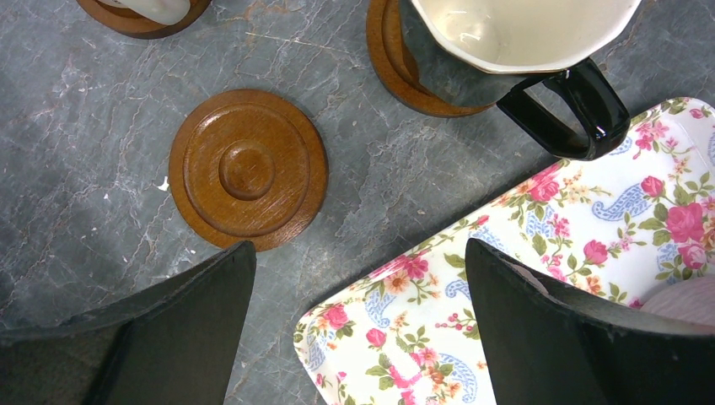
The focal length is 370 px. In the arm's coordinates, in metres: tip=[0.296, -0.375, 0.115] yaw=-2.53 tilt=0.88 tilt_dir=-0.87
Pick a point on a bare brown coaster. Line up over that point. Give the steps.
Bare brown coaster: pixel (246, 158)
Going straight down, the gripper lands at: (374, 229)
Offset right in the image ≈ -0.086 m
Offset up in the image ≈ 0.049 m
Image right, in the arm's axes = (cos(yaw), sin(yaw)) = (cos(-2.53), sin(-2.53)) = (-0.819, -0.574)
Image up, in the arm's axes = (-sin(yaw), cos(yaw)) = (0.574, -0.819)
Move = offset right × image right + offset up × image up = -0.086 × (-0.819, -0.574) + 0.049 × (0.574, -0.819) = (0.099, 0.009) m
New position = tip + move = (0.296, -0.375) + (0.099, 0.009) = (0.395, -0.366) m
Length of the move = √(0.099² + 0.009²) = 0.099 m
Already lined up (within 0.02 m)? 0.099 ≥ 0.02, so no
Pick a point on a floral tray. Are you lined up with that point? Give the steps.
Floral tray: pixel (604, 221)
Going straight down, the gripper lands at: (374, 229)
Offset right in the image ≈ 0.148 m
Offset up in the image ≈ 0.006 m
Image right, in the arm's axes = (cos(yaw), sin(yaw)) = (cos(-2.53), sin(-2.53)) = (-0.819, -0.574)
Image up, in the arm's axes = (-sin(yaw), cos(yaw)) = (0.574, -0.819)
Move = offset right × image right + offset up × image up = 0.148 × (-0.819, -0.574) + 0.006 × (0.574, -0.819) = (-0.118, -0.090) m
New position = tip + move = (0.296, -0.375) + (-0.118, -0.090) = (0.178, -0.465) m
Length of the move = √((-0.118)² + (-0.090)²) = 0.148 m
Lined up (within 0.02 m)? 0.148 ≥ 0.02, so no
